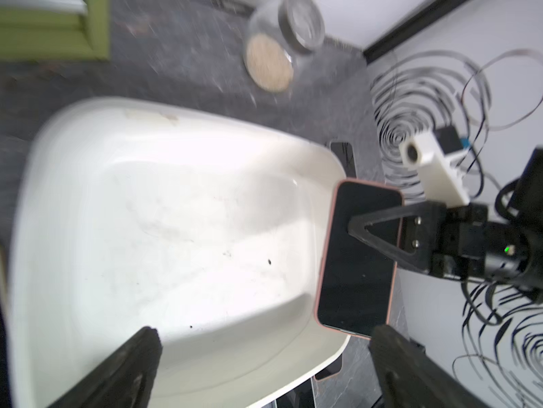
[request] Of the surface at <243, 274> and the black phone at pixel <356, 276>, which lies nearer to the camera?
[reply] The black phone at pixel <356, 276>.
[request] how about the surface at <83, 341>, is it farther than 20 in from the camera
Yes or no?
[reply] No.
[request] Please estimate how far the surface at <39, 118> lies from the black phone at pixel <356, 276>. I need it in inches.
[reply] 13.7 in.
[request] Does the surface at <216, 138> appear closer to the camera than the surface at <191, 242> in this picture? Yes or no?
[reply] Yes.
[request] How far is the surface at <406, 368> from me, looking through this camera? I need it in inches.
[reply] 3.0 in.
